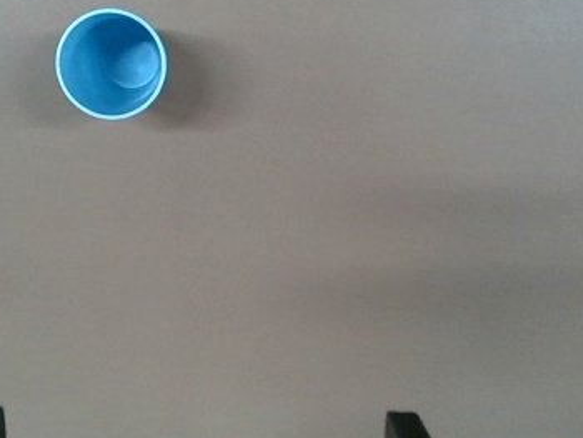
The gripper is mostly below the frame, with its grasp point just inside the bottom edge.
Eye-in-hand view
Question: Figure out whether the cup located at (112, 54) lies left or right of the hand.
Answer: left

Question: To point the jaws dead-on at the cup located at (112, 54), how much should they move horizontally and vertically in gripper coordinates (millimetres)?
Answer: left 99, up 131

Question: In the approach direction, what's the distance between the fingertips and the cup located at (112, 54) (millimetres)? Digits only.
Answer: 414

